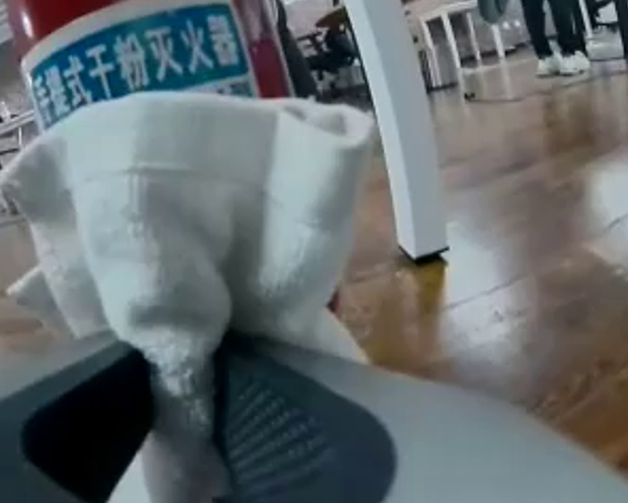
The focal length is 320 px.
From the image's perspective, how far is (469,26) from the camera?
4.285m

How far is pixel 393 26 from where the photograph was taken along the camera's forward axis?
34.0 cm

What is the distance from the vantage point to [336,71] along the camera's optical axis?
10.059 feet

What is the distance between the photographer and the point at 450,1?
13.167 ft

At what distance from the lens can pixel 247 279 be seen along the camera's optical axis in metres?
0.097

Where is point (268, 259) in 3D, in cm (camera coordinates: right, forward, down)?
(-1.3, 9.6, 0.3)

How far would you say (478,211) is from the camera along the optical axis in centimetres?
59.4

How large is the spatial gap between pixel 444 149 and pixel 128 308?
1042mm

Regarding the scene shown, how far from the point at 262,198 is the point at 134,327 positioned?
52 millimetres

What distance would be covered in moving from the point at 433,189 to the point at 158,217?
42.1cm

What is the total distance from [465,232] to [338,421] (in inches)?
20.74

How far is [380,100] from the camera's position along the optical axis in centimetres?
39.8

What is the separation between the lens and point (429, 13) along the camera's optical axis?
3.824 m

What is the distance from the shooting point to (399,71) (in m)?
0.364

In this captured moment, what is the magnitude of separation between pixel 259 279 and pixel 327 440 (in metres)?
0.047

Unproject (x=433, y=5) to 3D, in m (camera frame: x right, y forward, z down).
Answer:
(2.044, 3.993, -3.348)

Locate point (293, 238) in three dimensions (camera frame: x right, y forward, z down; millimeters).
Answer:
(-6, 95, -4)

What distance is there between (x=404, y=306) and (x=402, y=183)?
0.154 m
